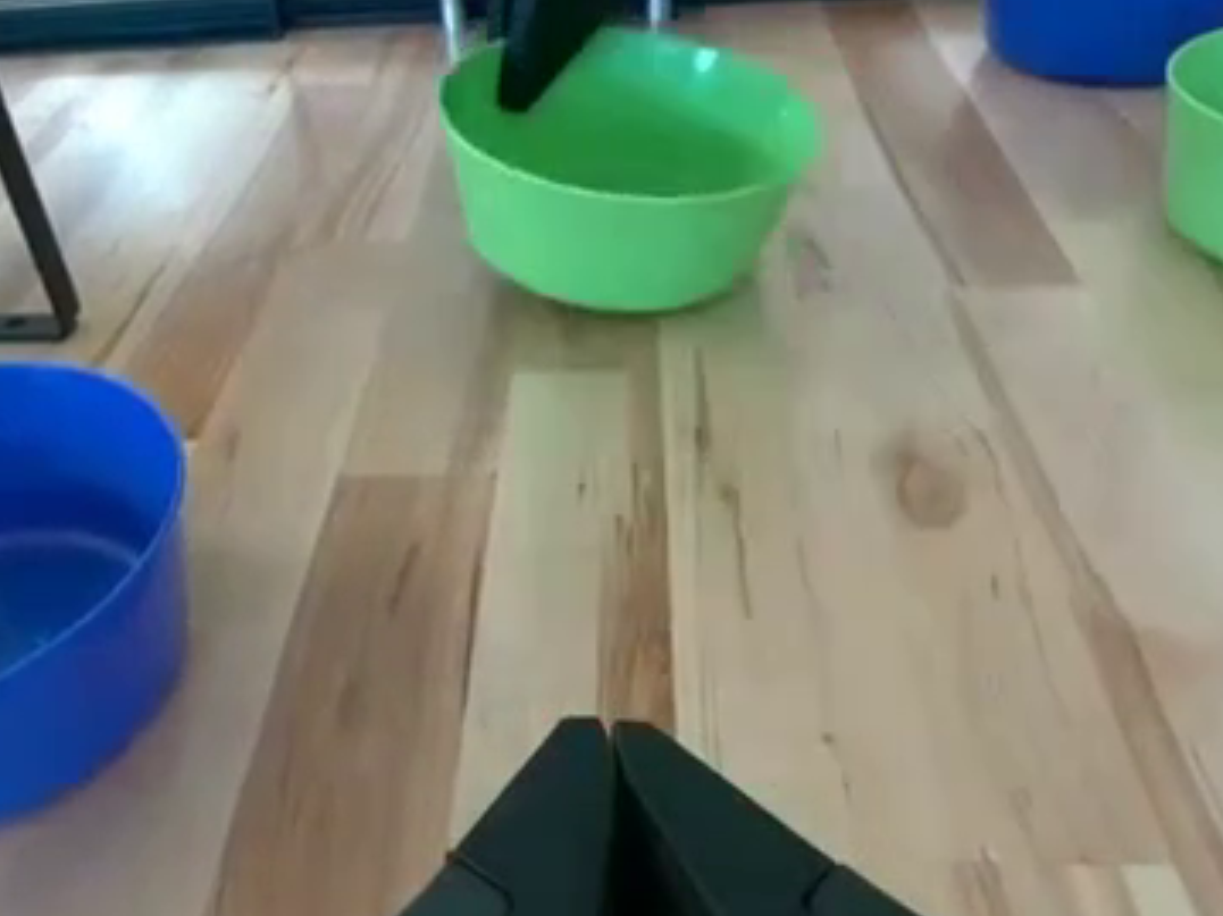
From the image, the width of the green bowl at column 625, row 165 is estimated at 102mm.
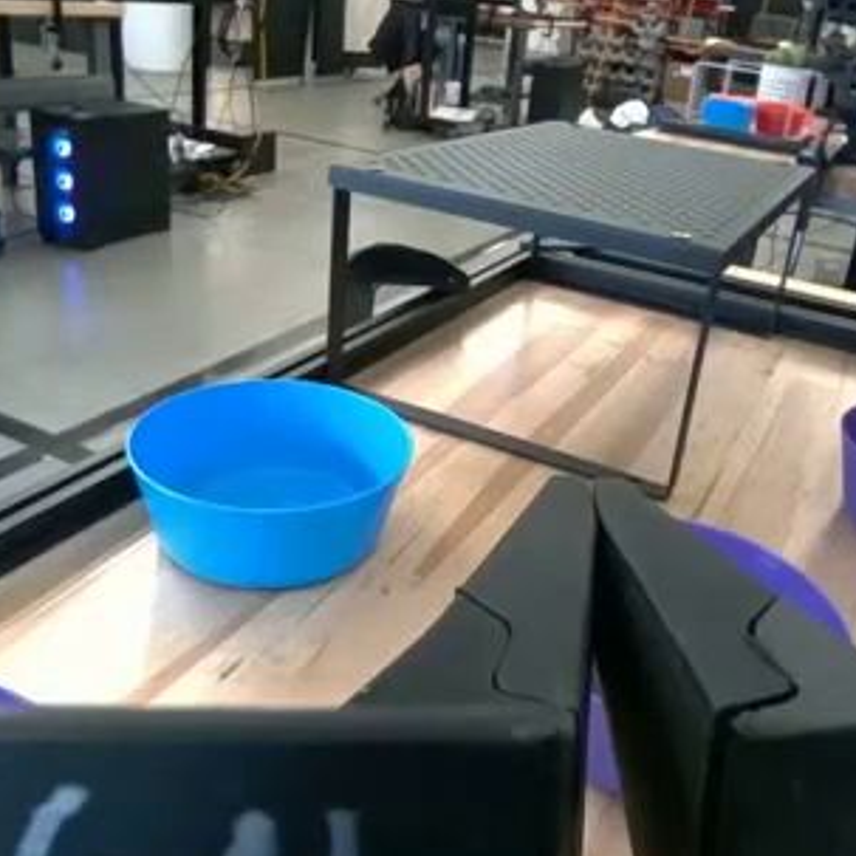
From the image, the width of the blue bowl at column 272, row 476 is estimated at 99mm.
